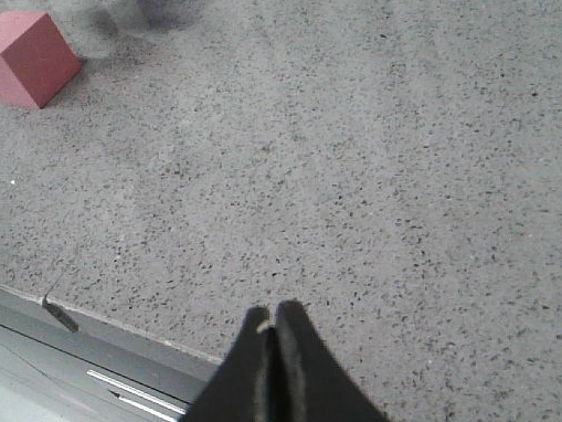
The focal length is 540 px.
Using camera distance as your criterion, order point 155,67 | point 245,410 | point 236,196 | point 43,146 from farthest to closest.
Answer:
point 155,67, point 43,146, point 236,196, point 245,410

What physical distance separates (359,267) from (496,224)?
7.3 cm

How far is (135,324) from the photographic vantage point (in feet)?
0.985

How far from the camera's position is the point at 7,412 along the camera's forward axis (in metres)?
1.128

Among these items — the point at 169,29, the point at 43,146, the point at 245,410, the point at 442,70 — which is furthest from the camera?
the point at 169,29

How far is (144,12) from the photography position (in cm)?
54.3

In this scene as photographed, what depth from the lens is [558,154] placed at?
29.9cm

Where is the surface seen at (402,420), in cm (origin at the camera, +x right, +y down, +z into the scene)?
(5.1, 8.7, 23.2)

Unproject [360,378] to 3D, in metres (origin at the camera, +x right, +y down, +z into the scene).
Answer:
(0.036, 0.075, 0.248)

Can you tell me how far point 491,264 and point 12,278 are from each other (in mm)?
285

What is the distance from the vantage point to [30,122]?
46.6 centimetres

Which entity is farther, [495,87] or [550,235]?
[495,87]

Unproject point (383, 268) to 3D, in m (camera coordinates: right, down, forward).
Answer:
(0.053, 0.030, 0.281)

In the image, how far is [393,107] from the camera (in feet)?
1.171

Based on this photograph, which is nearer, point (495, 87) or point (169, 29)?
point (495, 87)

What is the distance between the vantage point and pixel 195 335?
285 millimetres

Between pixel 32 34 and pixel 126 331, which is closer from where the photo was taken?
pixel 126 331

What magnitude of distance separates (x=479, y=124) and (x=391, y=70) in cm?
8.3

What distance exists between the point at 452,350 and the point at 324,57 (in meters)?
0.249

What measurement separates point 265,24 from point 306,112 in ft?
0.437

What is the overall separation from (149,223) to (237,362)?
27.1cm

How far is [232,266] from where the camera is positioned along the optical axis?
30.8 cm

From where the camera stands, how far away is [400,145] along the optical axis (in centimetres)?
33.4
